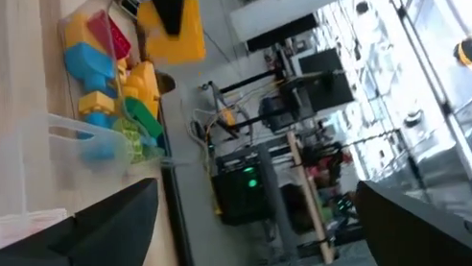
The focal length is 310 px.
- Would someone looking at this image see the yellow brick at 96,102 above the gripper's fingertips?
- Yes.
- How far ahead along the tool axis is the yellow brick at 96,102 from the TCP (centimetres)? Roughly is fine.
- 30 cm.
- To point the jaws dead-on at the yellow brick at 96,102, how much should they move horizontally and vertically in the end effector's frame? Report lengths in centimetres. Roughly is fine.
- Left 18 cm, then down 4 cm.
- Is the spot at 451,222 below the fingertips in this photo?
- Yes.
